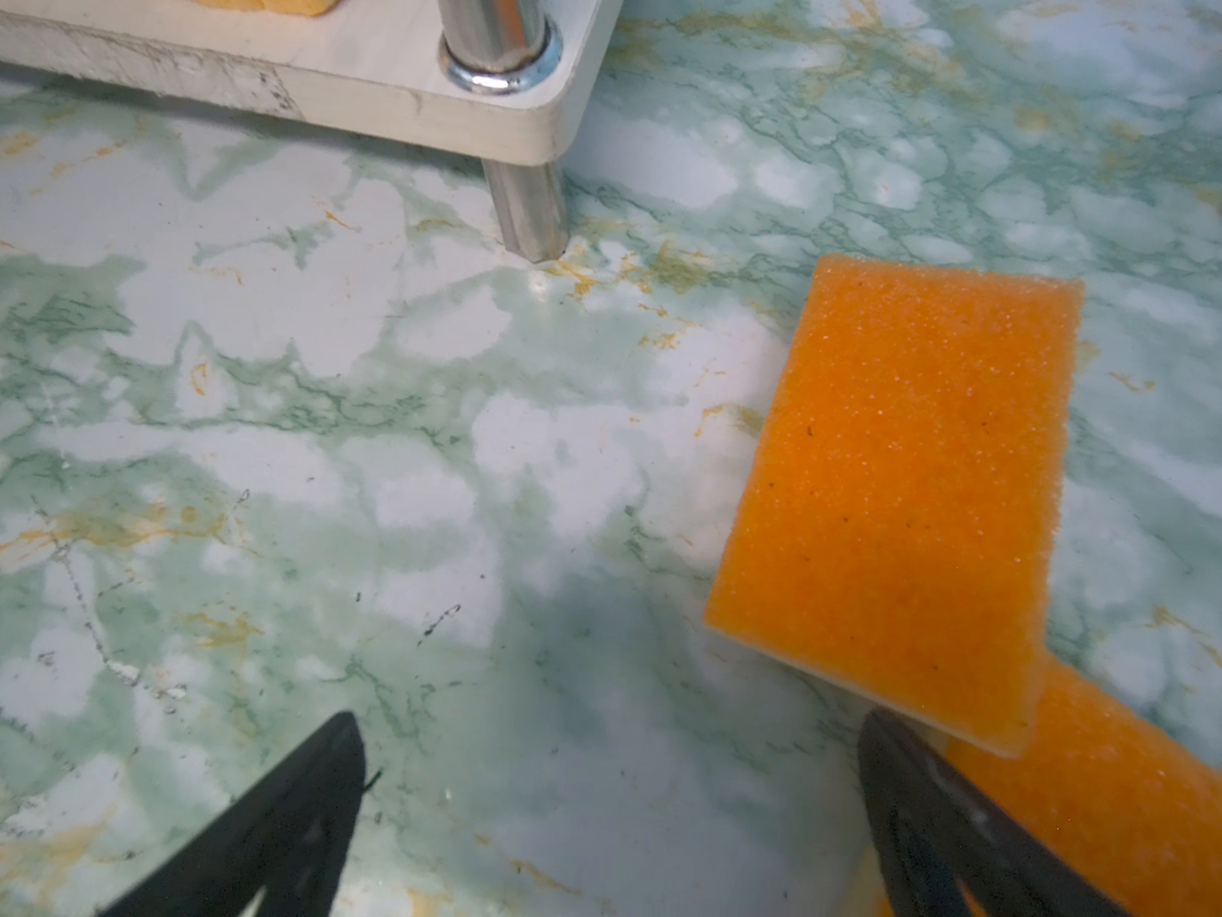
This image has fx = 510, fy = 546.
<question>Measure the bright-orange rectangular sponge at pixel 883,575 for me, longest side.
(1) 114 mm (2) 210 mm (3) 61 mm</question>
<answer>1</answer>
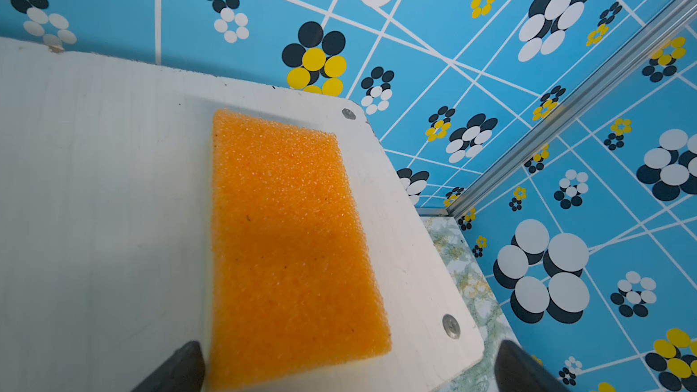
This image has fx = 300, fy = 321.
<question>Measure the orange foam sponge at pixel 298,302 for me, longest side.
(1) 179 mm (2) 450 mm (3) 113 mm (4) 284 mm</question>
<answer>3</answer>
